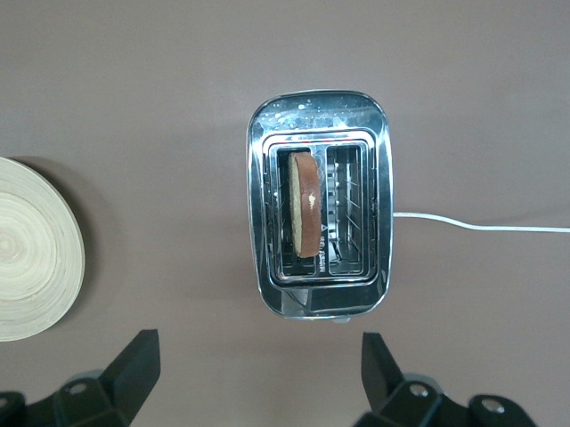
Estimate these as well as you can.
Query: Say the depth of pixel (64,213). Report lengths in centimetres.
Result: 52.7
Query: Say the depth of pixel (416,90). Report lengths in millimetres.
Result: 522
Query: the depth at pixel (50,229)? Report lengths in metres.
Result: 0.550
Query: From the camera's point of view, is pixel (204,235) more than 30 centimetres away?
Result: Yes
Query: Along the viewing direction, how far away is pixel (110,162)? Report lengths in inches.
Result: 21.7
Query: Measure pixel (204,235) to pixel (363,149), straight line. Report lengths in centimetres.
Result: 31.3
